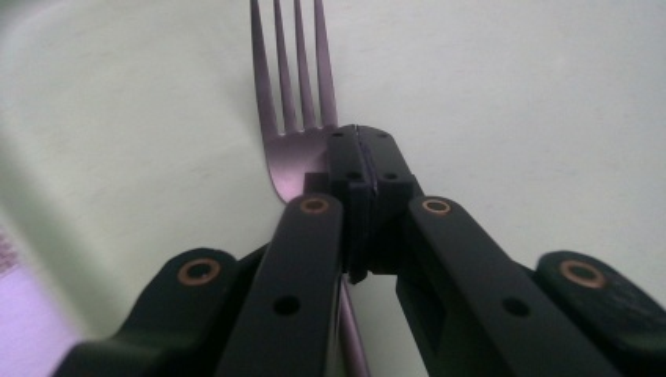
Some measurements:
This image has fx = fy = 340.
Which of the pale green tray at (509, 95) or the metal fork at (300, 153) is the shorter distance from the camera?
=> the metal fork
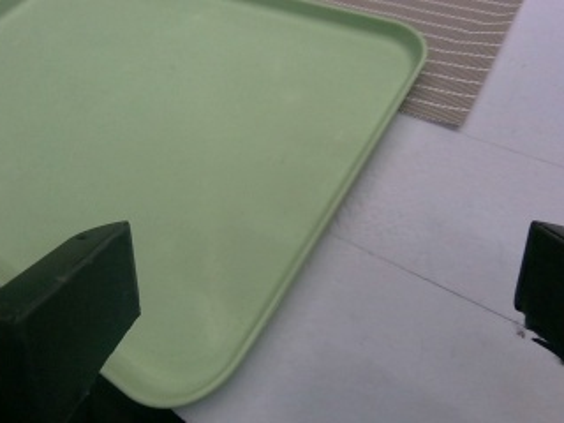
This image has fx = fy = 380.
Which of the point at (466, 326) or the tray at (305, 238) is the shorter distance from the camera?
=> the point at (466, 326)
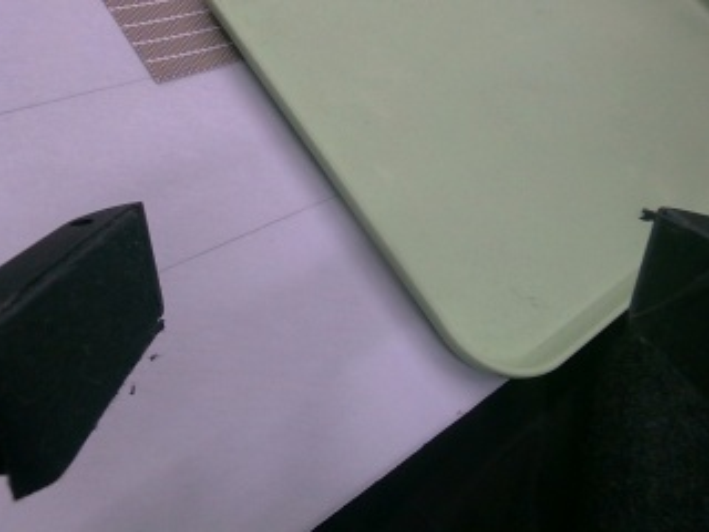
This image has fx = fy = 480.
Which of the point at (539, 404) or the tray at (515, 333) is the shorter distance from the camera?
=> the tray at (515, 333)
